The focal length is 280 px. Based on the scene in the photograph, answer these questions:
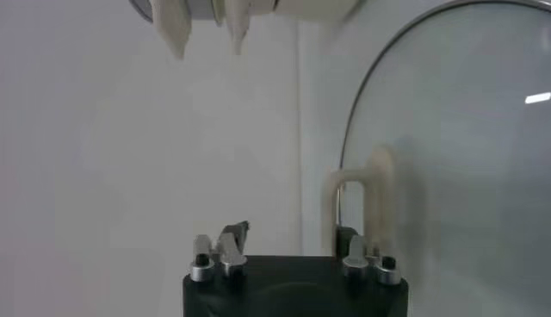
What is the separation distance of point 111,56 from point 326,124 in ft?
1.400

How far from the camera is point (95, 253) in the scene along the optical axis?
1.744 feet

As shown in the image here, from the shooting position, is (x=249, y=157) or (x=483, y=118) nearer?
(x=483, y=118)

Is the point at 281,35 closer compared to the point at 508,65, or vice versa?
the point at 508,65

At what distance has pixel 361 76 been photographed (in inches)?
11.54

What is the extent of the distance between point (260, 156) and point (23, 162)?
1.431 ft

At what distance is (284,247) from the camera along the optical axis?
1.866ft

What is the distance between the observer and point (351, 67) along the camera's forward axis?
31.4 cm

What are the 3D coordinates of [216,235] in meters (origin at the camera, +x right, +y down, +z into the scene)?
(-0.119, 0.149, 0.556)

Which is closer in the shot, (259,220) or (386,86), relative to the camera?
(386,86)

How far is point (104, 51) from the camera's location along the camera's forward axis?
0.527 meters

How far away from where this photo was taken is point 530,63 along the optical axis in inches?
5.08

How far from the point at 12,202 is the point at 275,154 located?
0.494 meters

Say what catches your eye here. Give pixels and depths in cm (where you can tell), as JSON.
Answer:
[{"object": "cover", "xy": [465, 146], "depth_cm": 16.8}, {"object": "handle", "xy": [362, 202]}]

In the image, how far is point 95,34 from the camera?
52.4 cm

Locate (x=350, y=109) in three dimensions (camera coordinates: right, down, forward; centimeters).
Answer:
(8.3, -5.6, 31.9)

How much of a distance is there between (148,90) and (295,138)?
11.75 inches

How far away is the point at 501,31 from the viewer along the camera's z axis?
0.463ft
